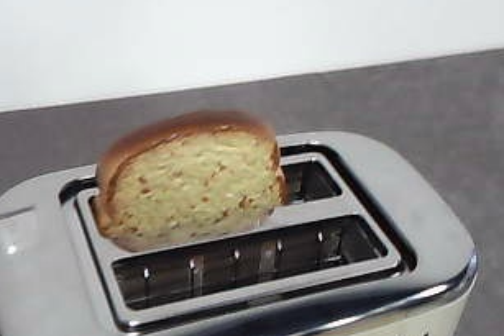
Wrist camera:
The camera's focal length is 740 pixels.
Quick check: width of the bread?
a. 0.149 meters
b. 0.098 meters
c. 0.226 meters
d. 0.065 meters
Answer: d.
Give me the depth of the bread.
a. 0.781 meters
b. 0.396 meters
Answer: b.
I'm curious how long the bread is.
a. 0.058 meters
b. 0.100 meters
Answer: b.
